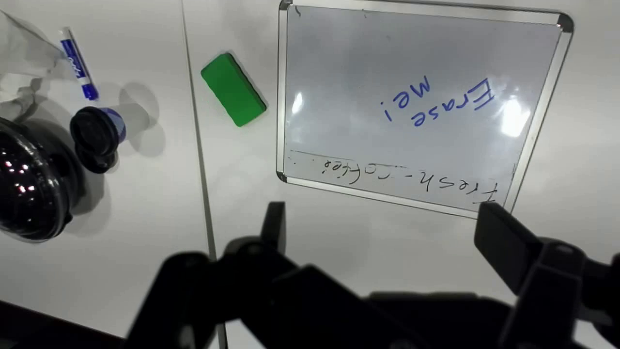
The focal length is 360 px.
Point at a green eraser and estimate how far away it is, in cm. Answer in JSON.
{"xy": [229, 84], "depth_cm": 54.3}
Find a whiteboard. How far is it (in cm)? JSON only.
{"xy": [416, 81], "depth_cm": 48.2}
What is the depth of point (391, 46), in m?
0.472
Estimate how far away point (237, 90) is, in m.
0.544
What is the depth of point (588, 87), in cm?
43.1
